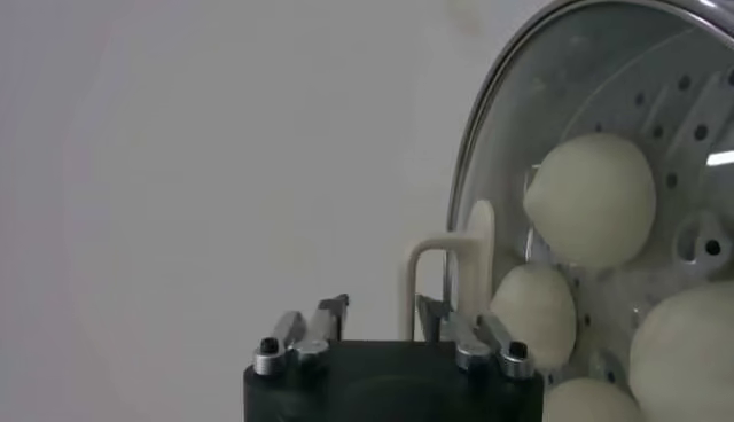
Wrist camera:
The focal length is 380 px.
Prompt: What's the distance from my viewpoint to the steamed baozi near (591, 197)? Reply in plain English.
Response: The depth is 19.7 centimeters.

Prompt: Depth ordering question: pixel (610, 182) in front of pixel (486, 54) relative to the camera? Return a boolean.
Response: true

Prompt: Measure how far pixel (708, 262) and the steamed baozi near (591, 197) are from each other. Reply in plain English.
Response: I'd say 5.6 centimeters.

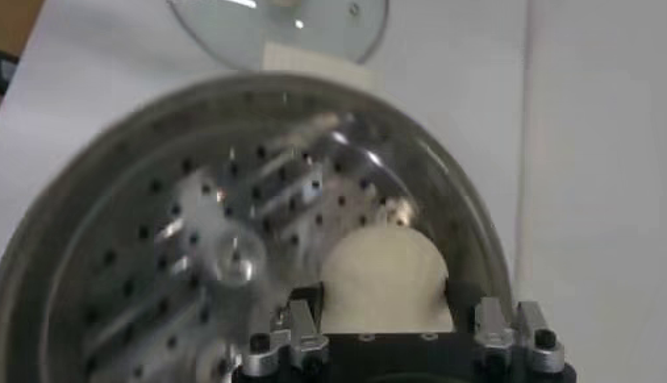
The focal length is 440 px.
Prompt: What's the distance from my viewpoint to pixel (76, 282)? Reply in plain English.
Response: The depth is 28.1 centimeters.

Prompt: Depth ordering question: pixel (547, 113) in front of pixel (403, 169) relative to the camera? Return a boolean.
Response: false

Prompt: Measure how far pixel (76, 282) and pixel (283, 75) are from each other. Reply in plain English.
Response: I'd say 18.2 centimeters.

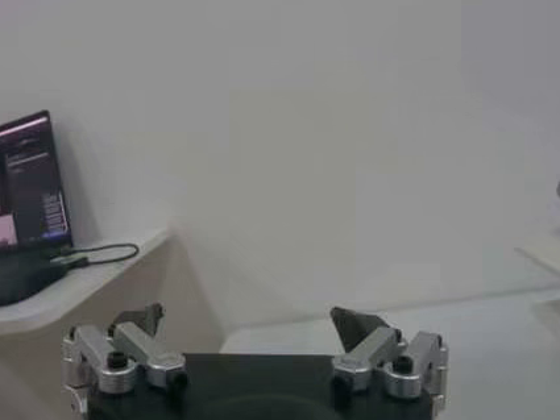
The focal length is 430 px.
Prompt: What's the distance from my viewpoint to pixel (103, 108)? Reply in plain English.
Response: The depth is 74.5 centimeters.

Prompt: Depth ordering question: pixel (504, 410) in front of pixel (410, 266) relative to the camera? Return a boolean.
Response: true

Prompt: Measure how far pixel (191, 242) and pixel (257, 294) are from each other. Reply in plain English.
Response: I'd say 14.7 centimeters.

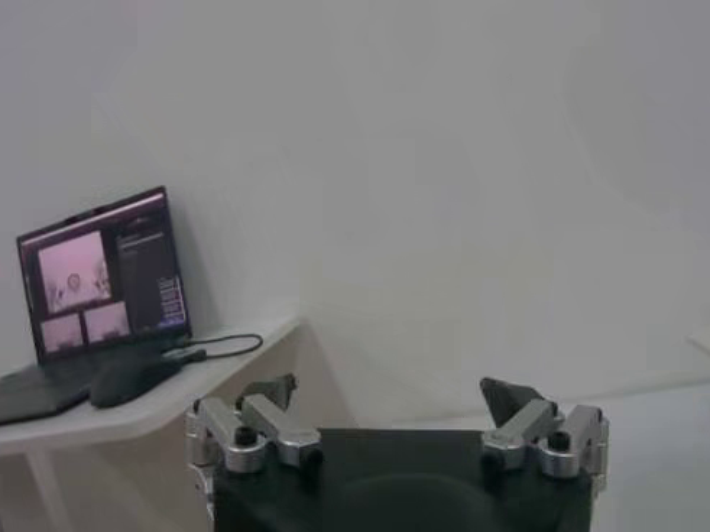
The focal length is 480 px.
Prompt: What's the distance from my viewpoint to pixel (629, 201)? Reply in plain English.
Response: The depth is 59.5 centimeters.

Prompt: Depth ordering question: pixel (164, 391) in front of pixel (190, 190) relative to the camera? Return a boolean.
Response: true

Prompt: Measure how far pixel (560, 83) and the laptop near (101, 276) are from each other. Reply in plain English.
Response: I'd say 79.3 centimeters.

